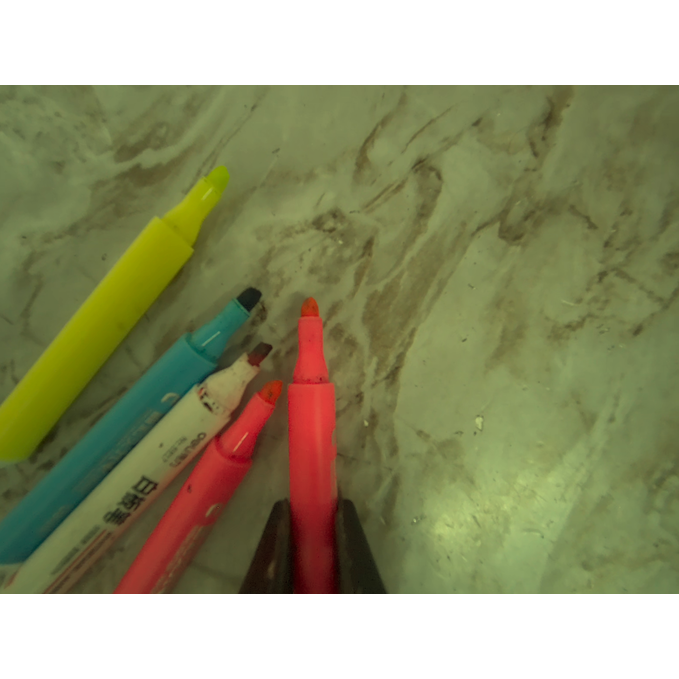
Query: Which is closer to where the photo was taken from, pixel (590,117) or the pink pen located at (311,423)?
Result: The pink pen located at (311,423).
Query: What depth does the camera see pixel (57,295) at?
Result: 10.2 centimeters.
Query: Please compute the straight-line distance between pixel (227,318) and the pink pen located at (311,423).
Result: 4.0 centimeters.
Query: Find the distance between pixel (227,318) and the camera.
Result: 8.9 centimeters.
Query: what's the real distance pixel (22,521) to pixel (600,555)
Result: 18.2 centimeters.
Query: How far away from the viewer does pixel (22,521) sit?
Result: 8.3 centimeters.
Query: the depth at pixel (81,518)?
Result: 8.1 centimeters.
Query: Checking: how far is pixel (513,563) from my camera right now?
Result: 9.4 centimeters.
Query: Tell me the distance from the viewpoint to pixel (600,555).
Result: 9.4 centimeters.
